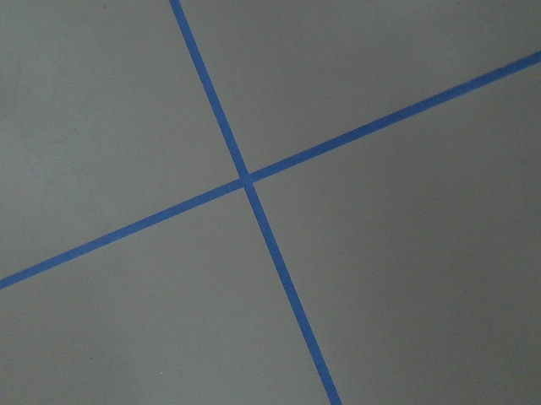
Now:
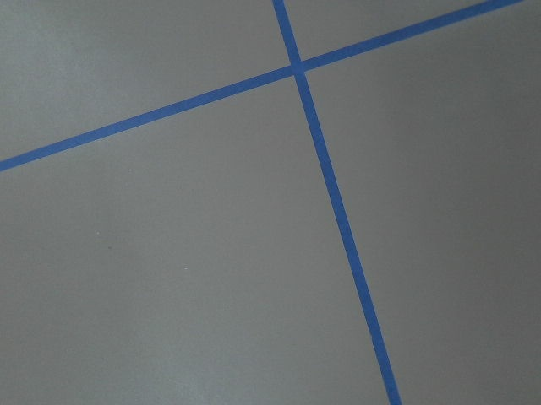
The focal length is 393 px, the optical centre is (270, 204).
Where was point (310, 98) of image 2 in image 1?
[260, 206]
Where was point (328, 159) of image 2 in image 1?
[282, 261]
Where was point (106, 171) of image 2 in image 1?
[83, 287]
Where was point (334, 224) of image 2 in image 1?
[294, 320]
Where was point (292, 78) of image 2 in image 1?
[242, 189]
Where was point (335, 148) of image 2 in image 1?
[287, 250]
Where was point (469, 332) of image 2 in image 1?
out of view
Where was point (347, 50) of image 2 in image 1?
[288, 160]
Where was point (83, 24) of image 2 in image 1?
[53, 156]
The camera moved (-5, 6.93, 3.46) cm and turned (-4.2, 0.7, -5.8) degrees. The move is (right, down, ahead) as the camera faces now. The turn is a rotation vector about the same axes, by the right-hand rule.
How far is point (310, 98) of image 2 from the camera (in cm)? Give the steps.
In image 1: (260, 206)
Lens distortion: small
With the camera's turn undone = (260, 206) rotated by (4.2, -0.7, 5.8) degrees = (256, 176)
Parallax in y = 176 - 98 = 78 px
Pixels from centre = 176 - 204 = -28 px
Depth = (focal length * move down - pixels from centre * move ahead) / parallax = (393 * 6.93 - (-28) * 3.46) / 78 = (2723.49 - (-96.88)) / 78 = 2820.37 / 78 = 36.2 cm
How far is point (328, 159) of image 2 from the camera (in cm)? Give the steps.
In image 1: (282, 261)
Lens distortion: small
With the camera's turn undone = (282, 261) rotated by (4.2, -0.7, 5.8) degrees = (273, 233)
Parallax in y = 233 - 159 = 74 px
Pixels from centre = 233 - 204 = 29 px
Depth = (focal length * move down - pixels from centre * move ahead) / parallax = (393 * 6.93 - 29 * 3.46) / 74 = (2723.49 - 100.34) / 74 = 2623.15 / 74 = 35.4 cm
